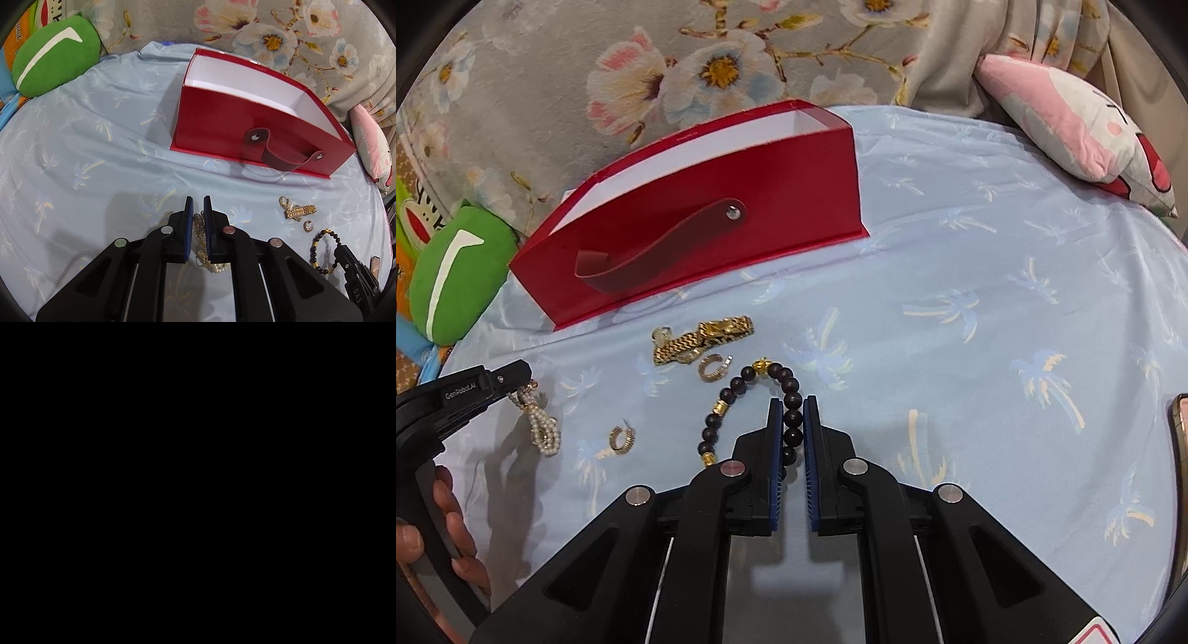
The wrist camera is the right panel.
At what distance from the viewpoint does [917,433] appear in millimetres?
127

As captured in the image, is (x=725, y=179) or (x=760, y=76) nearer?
(x=725, y=179)

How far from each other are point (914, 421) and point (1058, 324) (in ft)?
0.398

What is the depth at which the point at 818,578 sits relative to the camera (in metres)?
0.094

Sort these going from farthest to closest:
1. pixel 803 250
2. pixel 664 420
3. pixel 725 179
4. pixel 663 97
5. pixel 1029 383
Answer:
pixel 663 97 > pixel 803 250 > pixel 725 179 > pixel 664 420 > pixel 1029 383

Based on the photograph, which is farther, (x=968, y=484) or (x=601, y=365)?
(x=601, y=365)

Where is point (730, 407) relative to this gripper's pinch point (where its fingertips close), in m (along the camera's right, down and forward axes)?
(-0.035, 0.003, 0.027)

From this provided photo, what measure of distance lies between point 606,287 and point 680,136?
28.3cm

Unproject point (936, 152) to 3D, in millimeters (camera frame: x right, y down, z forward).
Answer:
(198, -250, 340)

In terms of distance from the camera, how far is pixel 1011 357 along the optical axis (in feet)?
0.452

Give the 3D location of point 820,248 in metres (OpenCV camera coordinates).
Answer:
(0.021, -0.066, 0.236)

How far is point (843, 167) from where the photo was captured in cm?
19.4

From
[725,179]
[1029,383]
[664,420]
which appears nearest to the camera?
[1029,383]

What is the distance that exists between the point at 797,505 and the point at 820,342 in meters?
0.090

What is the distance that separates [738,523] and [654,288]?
0.758 feet

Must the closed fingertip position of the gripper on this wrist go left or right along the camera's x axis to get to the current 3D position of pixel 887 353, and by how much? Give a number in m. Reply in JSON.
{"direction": "right", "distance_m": 0.049}

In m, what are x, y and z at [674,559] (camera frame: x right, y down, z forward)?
(-0.023, 0.043, 0.043)

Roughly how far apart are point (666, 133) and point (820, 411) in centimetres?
58.3

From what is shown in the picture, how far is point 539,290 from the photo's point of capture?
220 mm

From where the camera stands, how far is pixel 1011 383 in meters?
0.129

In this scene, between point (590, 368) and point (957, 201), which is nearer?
point (590, 368)

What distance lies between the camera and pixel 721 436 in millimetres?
147

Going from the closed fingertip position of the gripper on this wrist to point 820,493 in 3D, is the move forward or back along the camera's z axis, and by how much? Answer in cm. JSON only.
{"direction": "back", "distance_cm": 6.0}

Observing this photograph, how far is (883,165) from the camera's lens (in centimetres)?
33.7

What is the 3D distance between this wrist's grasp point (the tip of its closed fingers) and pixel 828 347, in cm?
5.3

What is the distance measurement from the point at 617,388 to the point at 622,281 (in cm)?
7.6

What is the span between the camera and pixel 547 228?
0.830 feet
